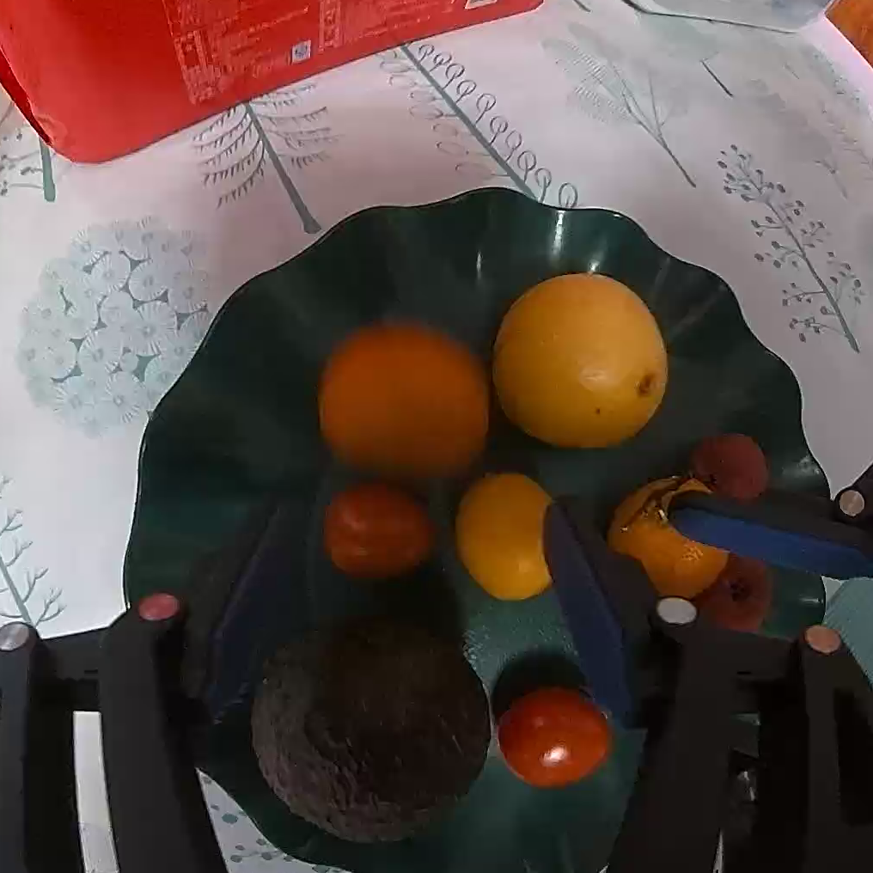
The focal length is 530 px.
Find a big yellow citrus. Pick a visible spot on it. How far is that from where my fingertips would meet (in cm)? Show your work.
Where the fingertips would meet: at (409, 510), depth ≈ 13.1 cm
Big yellow citrus: at (580, 360), depth ≈ 13.5 cm
Ahead = object depth − fingertip depth = 13.5 − 13.1 = 0.4 cm
Right of the fingertips ≈ 4.5 cm
Down from the fingertips ≈ -3.8 cm
Total distance = √(ahead² + right² + down²) = √(0.4² + 4.5² + (-3.8)²) = 5.9 cm
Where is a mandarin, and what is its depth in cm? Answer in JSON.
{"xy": [651, 539], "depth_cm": 13.6}
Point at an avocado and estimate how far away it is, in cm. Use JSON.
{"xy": [372, 732], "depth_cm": 9.4}
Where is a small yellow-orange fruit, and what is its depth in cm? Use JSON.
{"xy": [505, 534], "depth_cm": 13.3}
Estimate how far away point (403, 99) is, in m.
0.218
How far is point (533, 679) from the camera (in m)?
0.149
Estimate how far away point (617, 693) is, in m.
0.063
